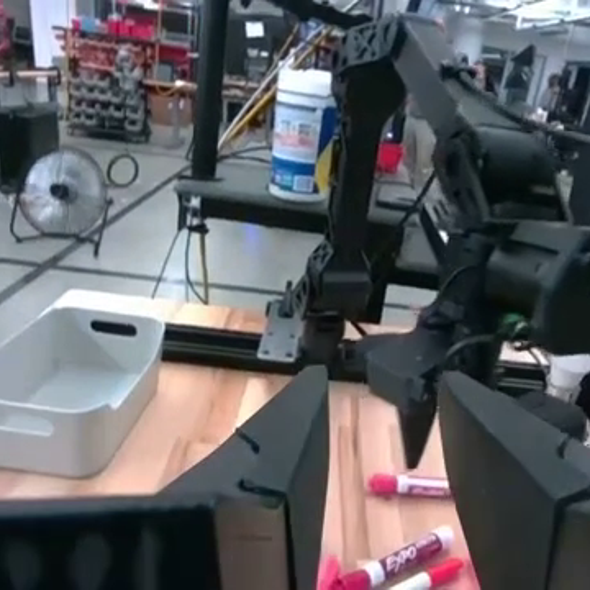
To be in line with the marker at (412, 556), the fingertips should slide 0.047 metres right.
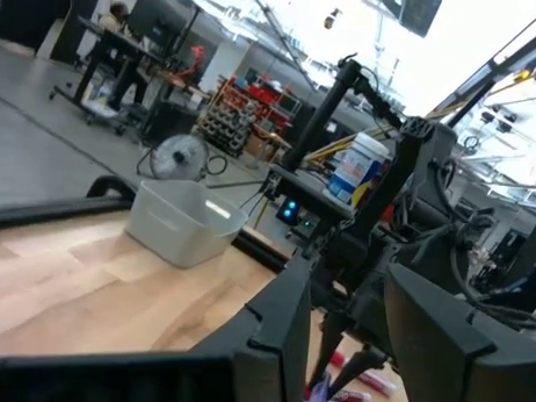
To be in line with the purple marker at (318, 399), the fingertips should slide 0.010 metres left.
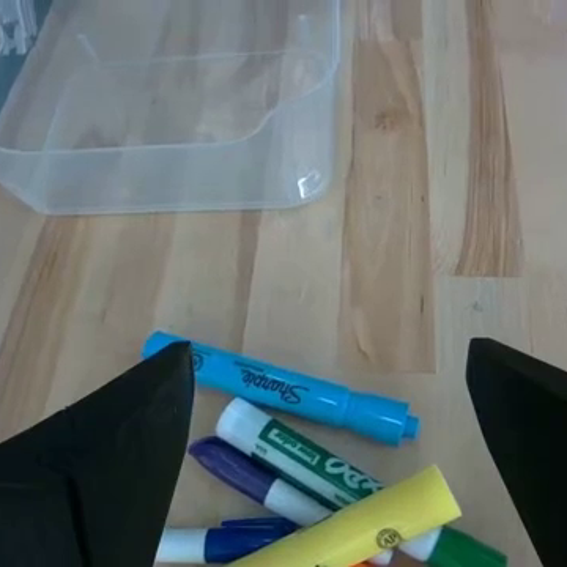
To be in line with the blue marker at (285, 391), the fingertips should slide 0.015 metres left.
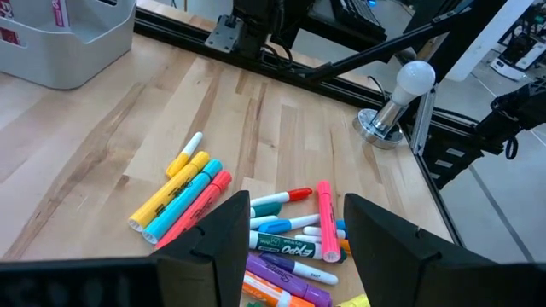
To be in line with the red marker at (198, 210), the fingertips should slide 0.089 metres left.
